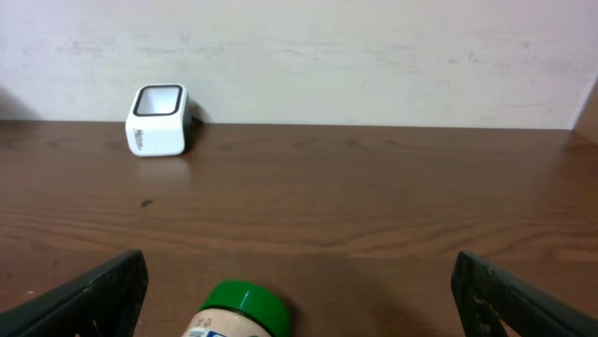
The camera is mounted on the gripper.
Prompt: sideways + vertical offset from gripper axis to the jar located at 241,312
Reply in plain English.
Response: You'd go 3.5 centimeters left and 9.4 centimeters down.

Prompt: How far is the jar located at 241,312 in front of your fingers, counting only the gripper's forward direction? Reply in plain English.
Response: Around 6.6 centimeters forward.

